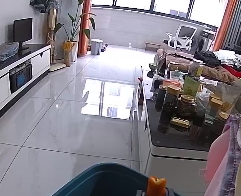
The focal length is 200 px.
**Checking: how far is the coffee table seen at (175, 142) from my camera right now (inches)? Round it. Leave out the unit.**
33

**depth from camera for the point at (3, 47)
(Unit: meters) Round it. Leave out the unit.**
1.89

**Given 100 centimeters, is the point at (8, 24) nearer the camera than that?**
nope

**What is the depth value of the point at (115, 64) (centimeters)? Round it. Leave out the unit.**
336

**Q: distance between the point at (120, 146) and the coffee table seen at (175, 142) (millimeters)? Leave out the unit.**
645

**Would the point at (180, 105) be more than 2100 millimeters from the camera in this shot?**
nope

